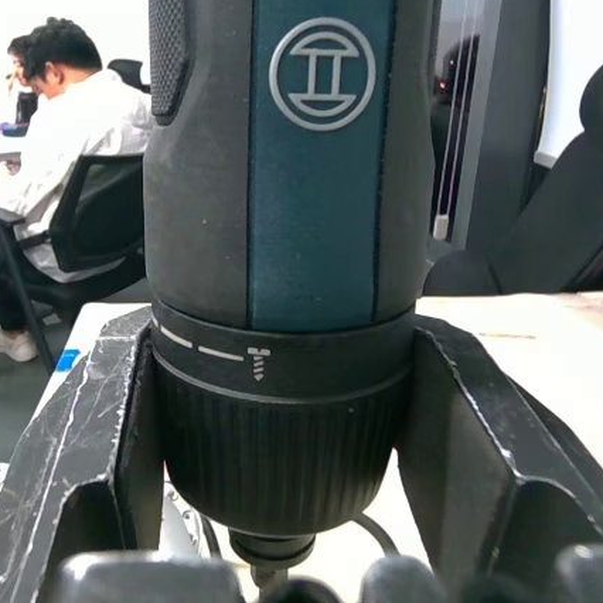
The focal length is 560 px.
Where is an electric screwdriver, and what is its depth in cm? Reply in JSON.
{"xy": [288, 157], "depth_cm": 6.4}
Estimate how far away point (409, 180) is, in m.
0.069
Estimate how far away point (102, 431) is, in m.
0.062
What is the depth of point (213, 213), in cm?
6.8
